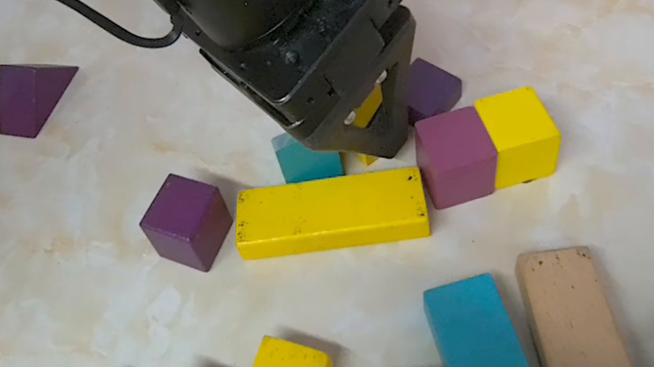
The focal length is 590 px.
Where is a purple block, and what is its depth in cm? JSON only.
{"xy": [187, 221], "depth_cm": 27.3}
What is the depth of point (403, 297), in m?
0.264
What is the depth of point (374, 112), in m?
0.288
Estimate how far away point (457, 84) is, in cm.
31.5
